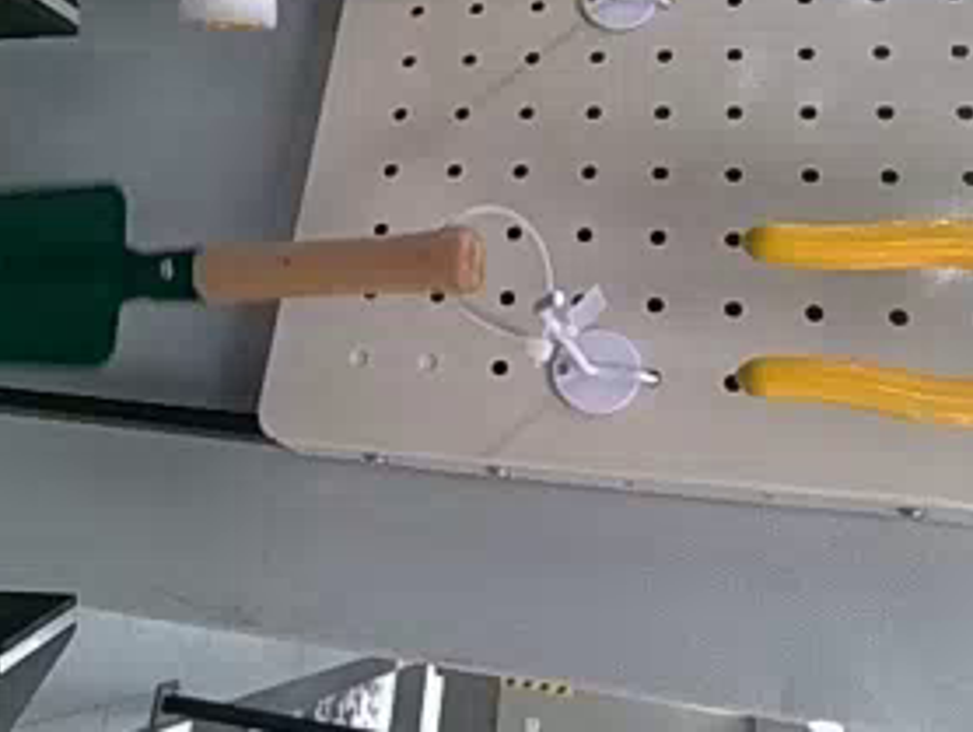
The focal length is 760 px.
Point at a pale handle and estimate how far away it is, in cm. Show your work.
Location: (421, 264)
Endpoints: (197, 272), (480, 259)
Size in the image = √((480 - 197)² + (272 - 259)²) = 283 px
Actual size ≈ 8.9 cm
Depth = focal length × actual size / size in the image = 760 × 8.9 / 283 = 23.9 cm
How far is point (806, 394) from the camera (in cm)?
19.3
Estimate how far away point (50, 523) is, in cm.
34.3
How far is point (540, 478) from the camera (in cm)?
29.9
